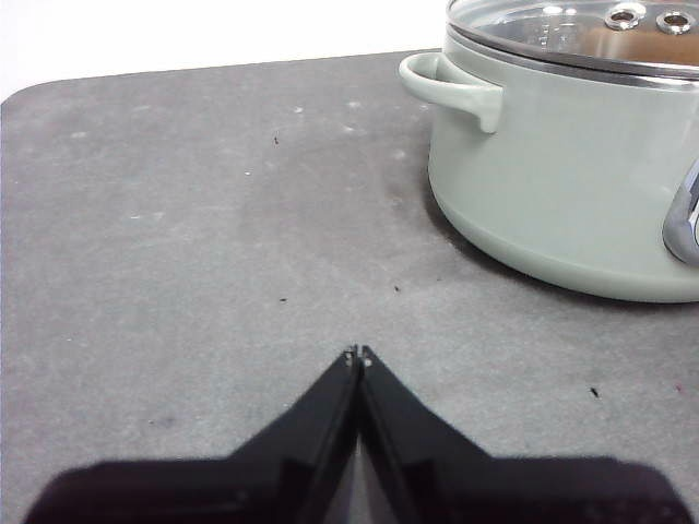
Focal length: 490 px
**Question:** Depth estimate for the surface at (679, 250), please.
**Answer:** ~0.242 m

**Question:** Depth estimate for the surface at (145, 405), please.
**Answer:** ~0.249 m

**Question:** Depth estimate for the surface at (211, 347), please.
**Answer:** ~0.278 m

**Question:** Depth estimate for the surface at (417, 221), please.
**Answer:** ~0.373 m

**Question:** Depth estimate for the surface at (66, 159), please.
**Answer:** ~0.479 m

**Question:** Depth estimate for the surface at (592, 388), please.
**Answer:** ~0.248 m

